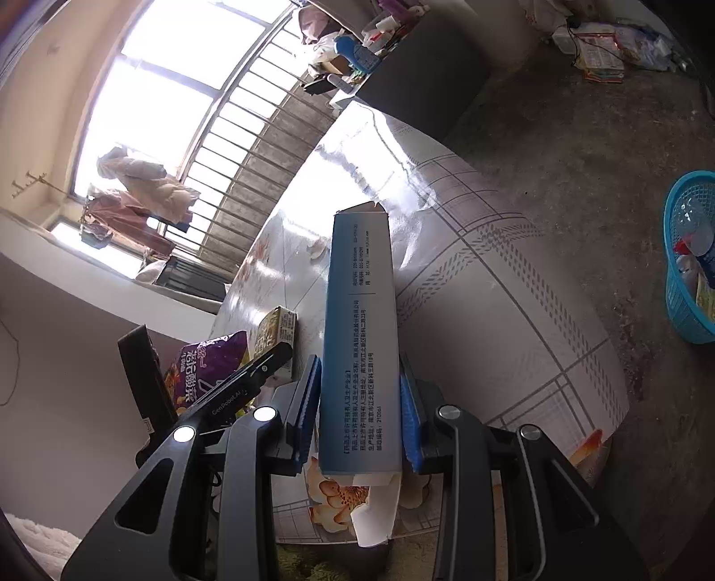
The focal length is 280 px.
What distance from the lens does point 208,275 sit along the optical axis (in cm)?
188.6

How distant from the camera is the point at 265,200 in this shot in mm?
2346

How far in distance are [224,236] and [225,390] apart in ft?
8.72

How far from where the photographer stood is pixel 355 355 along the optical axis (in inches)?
4.19

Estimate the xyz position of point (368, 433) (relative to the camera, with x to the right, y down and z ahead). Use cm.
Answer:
(0.5, 5.0, 9.1)

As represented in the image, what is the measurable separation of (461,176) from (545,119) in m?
0.81

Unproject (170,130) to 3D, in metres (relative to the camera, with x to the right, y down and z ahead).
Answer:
(-1.621, -1.447, 1.684)

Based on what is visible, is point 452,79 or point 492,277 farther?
point 452,79

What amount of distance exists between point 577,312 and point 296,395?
135mm

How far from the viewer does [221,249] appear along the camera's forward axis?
2.53 metres

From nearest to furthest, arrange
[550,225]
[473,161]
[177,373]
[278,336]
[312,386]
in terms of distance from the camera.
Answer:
[312,386]
[278,336]
[177,373]
[550,225]
[473,161]

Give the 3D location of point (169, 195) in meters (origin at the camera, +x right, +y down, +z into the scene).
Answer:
(-1.292, -0.691, 1.502)

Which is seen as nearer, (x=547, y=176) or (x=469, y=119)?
(x=547, y=176)

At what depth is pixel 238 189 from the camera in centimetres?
220.2

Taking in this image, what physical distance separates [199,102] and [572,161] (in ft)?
8.44

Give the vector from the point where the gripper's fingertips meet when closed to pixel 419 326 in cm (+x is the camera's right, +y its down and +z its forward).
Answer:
(3.7, -1.8, 3.0)

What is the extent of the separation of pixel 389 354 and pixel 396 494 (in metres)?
0.07

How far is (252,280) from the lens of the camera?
507 millimetres

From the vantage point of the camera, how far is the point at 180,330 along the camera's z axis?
133.5 cm

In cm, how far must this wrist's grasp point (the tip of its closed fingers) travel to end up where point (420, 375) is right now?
3.9

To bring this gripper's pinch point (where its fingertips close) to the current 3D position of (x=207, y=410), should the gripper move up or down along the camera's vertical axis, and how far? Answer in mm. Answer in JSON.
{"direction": "down", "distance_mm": 42}

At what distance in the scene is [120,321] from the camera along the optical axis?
1.08 metres

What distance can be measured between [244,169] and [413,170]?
7.722 feet

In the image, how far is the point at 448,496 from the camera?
51mm

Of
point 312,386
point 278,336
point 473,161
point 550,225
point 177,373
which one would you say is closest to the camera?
point 312,386

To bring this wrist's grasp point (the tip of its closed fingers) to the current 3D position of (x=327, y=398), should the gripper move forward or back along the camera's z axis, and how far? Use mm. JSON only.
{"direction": "back", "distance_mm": 30}

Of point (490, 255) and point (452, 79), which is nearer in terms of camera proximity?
point (490, 255)
